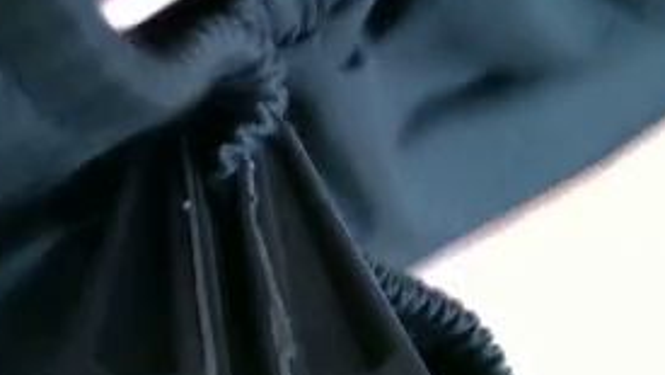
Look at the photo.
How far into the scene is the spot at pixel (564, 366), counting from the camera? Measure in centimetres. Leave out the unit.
136.7

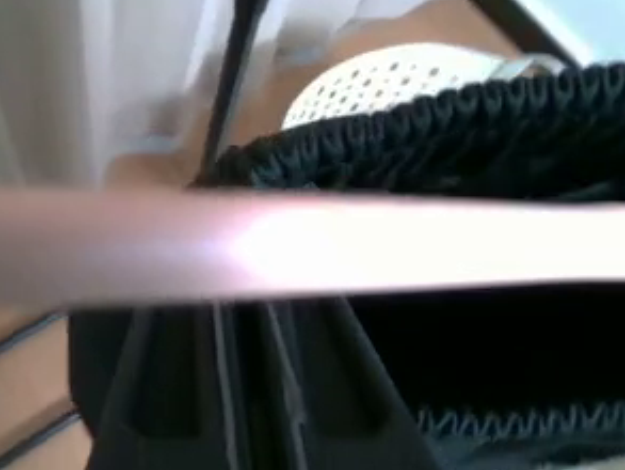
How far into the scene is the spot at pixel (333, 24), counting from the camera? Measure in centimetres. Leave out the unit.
146.4

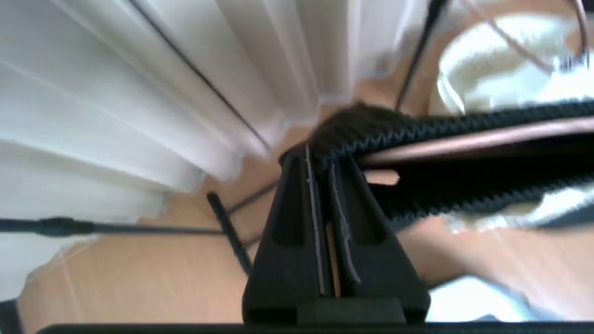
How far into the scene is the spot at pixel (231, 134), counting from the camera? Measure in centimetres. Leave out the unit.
115.4

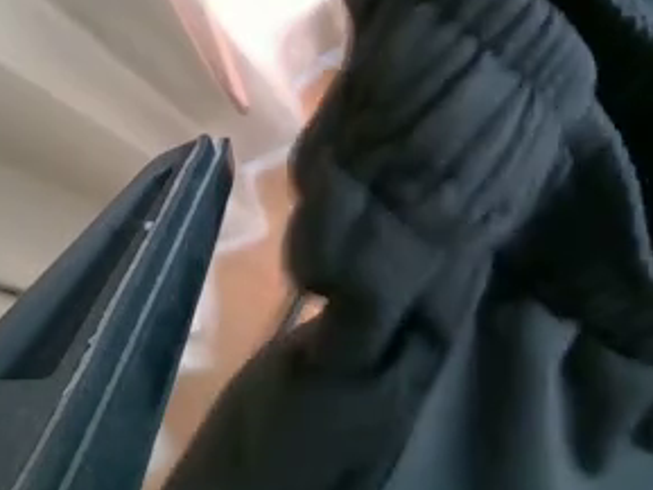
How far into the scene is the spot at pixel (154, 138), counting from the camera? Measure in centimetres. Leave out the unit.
109.1

